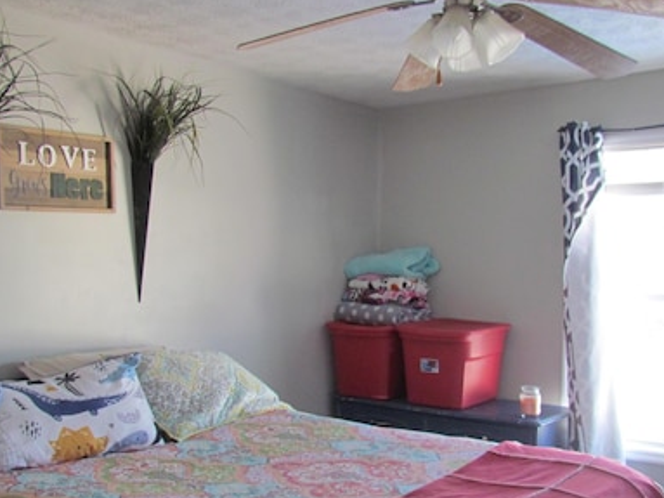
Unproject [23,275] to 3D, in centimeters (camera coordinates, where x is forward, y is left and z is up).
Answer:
(291, 117, -10)

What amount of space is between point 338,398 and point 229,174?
1.36 meters

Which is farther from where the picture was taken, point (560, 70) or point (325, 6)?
point (560, 70)

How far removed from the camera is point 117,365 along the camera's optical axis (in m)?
2.80

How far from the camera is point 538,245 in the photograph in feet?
13.3

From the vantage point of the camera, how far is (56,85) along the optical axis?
3040mm

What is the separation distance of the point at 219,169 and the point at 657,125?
211cm

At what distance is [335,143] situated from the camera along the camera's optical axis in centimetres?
439

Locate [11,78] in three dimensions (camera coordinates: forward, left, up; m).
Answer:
(2.89, 1.18, 0.62)

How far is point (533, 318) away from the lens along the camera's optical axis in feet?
13.3

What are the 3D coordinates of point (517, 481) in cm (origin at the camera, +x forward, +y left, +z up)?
(222, -55, -69)

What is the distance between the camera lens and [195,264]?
11.7 feet

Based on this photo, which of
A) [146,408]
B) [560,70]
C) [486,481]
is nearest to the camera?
[486,481]

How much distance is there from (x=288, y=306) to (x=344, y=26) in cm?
157

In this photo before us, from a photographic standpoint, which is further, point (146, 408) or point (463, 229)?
point (463, 229)

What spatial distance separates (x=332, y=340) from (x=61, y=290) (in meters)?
1.68

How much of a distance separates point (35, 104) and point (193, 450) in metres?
1.43

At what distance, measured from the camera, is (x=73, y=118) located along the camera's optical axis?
3088 mm

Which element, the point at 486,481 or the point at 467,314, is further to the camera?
the point at 467,314

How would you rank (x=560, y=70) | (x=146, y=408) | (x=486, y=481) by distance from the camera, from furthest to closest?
(x=560, y=70), (x=146, y=408), (x=486, y=481)

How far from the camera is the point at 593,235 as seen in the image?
3785 millimetres

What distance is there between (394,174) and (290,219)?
0.86 meters

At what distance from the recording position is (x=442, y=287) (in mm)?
4409
